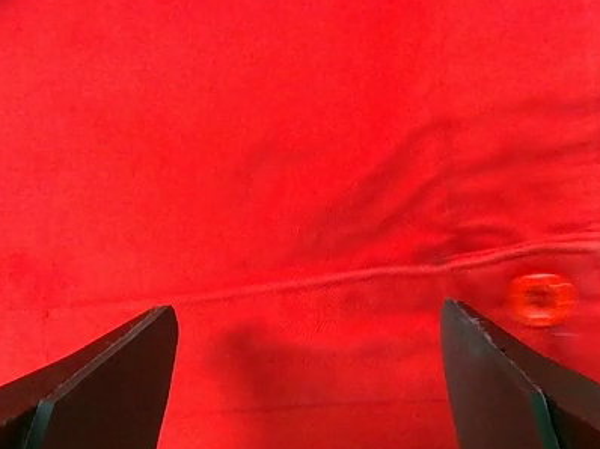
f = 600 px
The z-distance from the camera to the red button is 15 cm.
